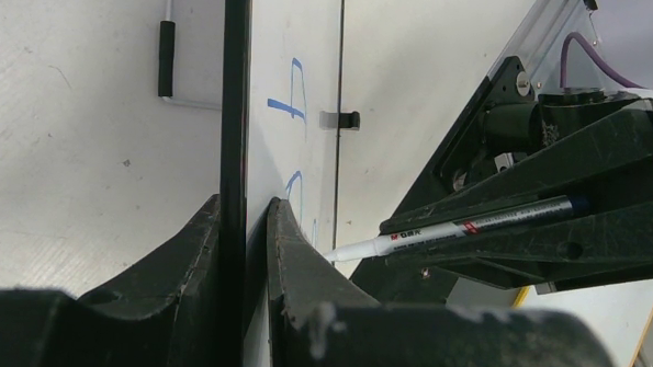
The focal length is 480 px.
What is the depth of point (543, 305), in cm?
61.8
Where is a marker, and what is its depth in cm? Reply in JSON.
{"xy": [554, 208], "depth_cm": 21.4}
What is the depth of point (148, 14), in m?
0.33
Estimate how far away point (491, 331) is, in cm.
3.3
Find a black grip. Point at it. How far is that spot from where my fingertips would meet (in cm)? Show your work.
Where the fingertips would meet: at (246, 209), depth: about 14.9 cm
Black grip: at (167, 25), depth: about 33.2 cm
Forward = object depth - fingertip depth = 33.2 - 14.9 = 18.3 cm
Right of the fingertips: about -6.2 cm
Down from the fingertips: about -10.7 cm
Straight-line distance = sqrt(forward^2 + right^2 + down^2) = sqrt(18.3^2 + (-6.2)^2 + (-10.7)^2) = 22.1 cm
